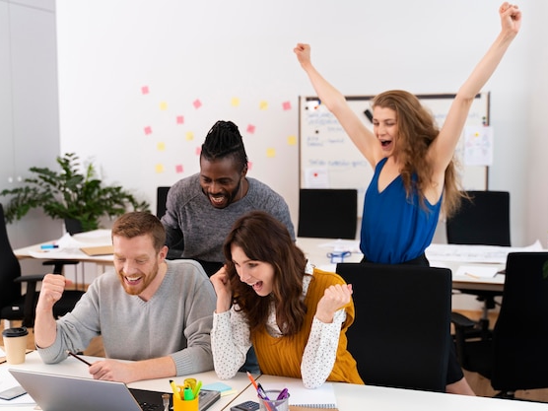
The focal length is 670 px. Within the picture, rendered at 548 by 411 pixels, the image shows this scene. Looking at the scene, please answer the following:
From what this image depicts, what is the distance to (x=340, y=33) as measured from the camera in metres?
5.40

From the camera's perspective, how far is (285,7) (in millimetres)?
5524

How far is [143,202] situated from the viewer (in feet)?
19.7

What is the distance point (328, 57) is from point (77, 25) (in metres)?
2.38

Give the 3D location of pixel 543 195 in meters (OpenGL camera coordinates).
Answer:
(1.97, 0.07, -4.87)

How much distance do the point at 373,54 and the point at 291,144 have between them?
0.99 meters

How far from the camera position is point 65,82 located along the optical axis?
618 cm

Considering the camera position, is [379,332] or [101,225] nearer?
[379,332]

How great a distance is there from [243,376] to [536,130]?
3774mm

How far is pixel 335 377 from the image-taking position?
198cm

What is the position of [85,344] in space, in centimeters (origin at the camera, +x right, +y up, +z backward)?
(-63, -46, -221)

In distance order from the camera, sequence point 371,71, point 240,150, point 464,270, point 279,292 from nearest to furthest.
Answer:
point 279,292, point 240,150, point 464,270, point 371,71

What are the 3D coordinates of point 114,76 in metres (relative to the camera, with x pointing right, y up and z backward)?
(-1.45, 1.17, -6.04)

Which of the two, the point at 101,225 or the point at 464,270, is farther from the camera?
the point at 101,225

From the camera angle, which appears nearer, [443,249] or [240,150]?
[240,150]

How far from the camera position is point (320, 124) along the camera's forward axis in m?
5.42

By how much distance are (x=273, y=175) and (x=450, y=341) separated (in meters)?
3.56

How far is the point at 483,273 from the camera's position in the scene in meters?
3.47

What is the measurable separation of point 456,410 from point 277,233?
0.69 meters

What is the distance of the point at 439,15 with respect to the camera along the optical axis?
5.17 metres

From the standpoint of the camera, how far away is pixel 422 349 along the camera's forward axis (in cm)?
220

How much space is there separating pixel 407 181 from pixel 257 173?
3236 millimetres

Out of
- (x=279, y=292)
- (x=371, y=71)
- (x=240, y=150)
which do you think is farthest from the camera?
(x=371, y=71)
